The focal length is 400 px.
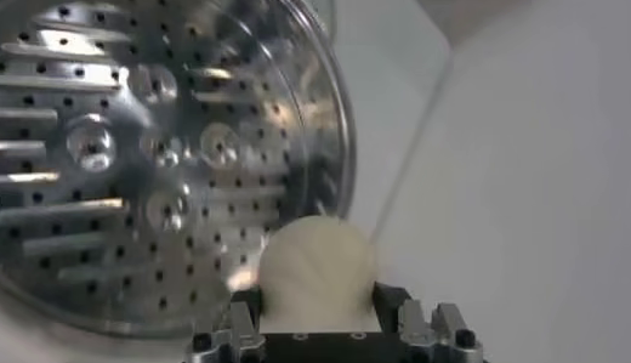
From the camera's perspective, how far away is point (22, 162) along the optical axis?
0.270 meters

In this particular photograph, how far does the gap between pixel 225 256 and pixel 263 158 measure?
0.316ft

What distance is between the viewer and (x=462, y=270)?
485 mm

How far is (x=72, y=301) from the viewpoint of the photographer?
27.3 cm

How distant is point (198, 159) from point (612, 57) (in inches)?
21.11

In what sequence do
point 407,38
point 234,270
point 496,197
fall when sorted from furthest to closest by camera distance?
point 407,38 → point 496,197 → point 234,270

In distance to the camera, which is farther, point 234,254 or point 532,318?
point 532,318

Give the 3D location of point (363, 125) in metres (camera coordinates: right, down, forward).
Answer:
(0.076, -0.088, 0.648)

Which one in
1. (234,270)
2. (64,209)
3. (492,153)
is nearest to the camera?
(64,209)

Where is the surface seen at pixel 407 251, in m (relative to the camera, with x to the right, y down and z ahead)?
(0.129, 0.100, 0.570)

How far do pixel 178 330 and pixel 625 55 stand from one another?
60.6cm

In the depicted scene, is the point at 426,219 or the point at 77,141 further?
the point at 426,219

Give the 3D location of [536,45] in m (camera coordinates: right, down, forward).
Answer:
(0.352, -0.215, 0.659)

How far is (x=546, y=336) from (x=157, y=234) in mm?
361

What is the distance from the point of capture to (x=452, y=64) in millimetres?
801

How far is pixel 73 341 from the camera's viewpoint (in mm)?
231

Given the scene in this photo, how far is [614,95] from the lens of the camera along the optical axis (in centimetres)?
49.3

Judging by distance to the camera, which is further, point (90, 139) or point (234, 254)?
point (234, 254)

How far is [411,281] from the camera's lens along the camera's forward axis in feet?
1.733

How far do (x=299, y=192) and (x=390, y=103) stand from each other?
36.9 cm

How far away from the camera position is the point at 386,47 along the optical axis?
70.9 cm

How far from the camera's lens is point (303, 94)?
38.7 centimetres

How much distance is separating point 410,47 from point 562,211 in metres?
0.418
